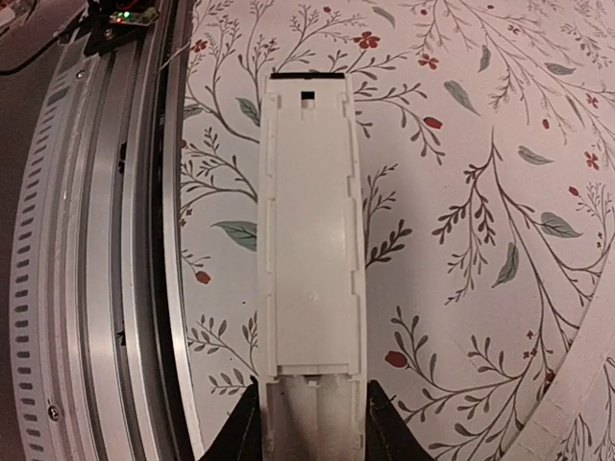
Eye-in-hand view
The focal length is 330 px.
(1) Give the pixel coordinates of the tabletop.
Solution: (461, 144)
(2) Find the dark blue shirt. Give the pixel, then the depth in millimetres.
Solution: not found
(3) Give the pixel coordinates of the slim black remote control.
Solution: can't see any slim black remote control
